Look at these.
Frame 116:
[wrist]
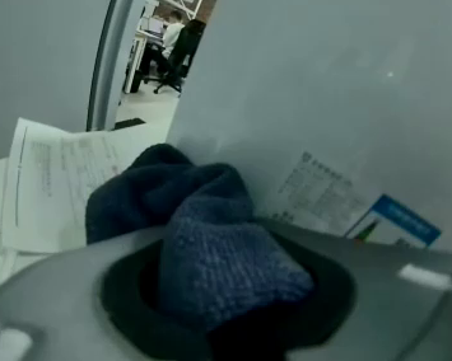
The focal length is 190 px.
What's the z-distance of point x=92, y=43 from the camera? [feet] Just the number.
0.6
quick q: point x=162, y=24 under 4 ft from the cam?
no
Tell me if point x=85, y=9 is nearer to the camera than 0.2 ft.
no
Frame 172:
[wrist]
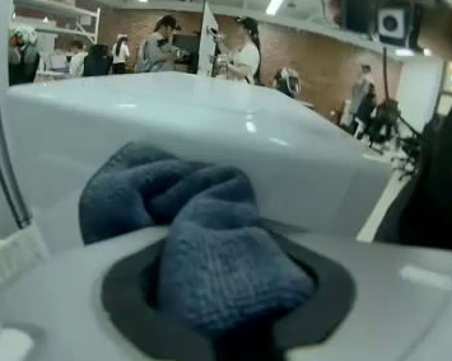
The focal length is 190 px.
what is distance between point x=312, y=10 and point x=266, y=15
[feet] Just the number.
3.6
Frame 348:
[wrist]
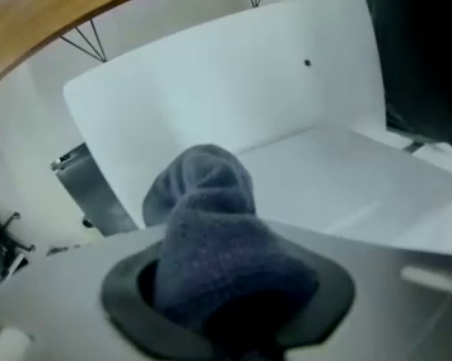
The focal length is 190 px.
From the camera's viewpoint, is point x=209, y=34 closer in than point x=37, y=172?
yes
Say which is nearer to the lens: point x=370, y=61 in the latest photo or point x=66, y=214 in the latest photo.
point x=370, y=61 in the latest photo
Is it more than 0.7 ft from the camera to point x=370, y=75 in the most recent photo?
yes
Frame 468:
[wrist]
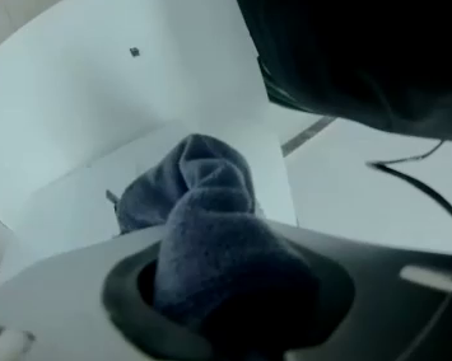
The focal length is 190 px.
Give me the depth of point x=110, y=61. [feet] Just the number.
0.7
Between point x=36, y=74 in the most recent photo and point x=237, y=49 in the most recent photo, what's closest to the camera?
point x=36, y=74 in the most recent photo
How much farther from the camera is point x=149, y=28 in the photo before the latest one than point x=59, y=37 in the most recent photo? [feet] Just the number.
2.0
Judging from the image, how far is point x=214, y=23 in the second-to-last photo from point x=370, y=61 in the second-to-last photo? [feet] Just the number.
1.1
